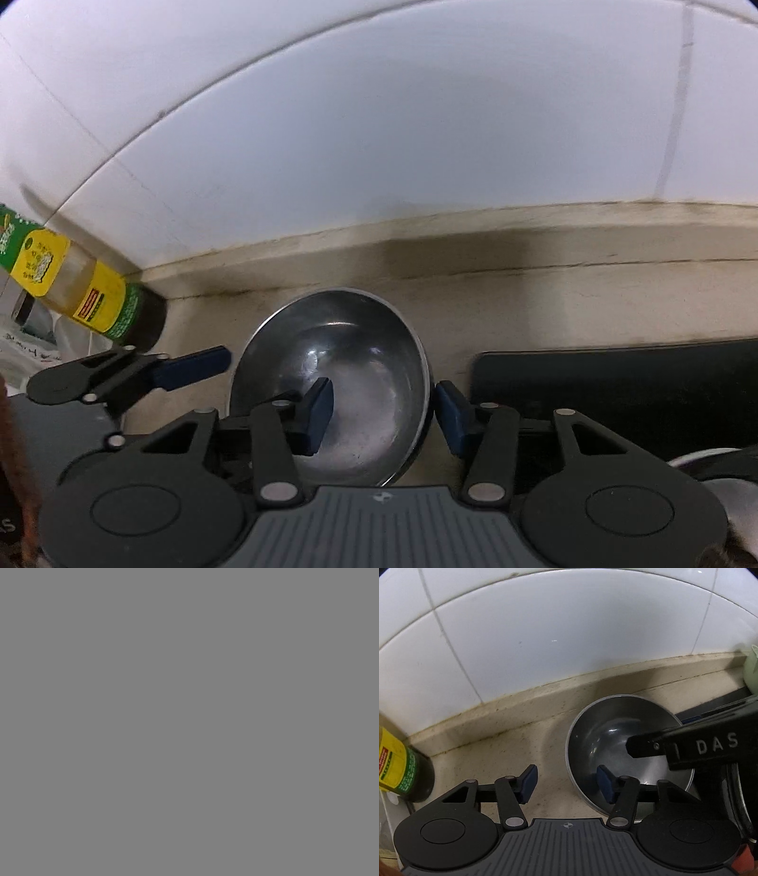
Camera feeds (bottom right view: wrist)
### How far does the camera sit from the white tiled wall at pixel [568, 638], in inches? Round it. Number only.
6

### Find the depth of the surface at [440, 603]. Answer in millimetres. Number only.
82

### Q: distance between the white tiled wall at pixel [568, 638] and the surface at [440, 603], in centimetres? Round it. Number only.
12

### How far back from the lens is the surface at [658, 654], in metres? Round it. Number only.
0.20

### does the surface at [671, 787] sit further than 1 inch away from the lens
Yes.

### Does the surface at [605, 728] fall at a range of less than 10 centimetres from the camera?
No.

